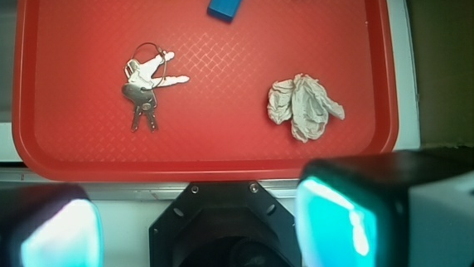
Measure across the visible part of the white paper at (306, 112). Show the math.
True size ≈ 7.3 cm
Edges: (277, 81), (324, 132)
Size in the image = √((324 - 277)² + (132 - 81)²) = 69 px
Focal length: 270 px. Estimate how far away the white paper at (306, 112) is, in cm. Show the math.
Depth = focal length × true size / size in the image = 270 × 7.3 / 69 = 28.6 cm
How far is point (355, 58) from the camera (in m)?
0.306
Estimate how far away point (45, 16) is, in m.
0.301
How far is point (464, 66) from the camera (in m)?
0.247
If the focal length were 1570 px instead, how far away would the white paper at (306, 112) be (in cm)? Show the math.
Depth = focal length × true size / size in the image = 1570 × 7.3 / 69 = 166.1 cm
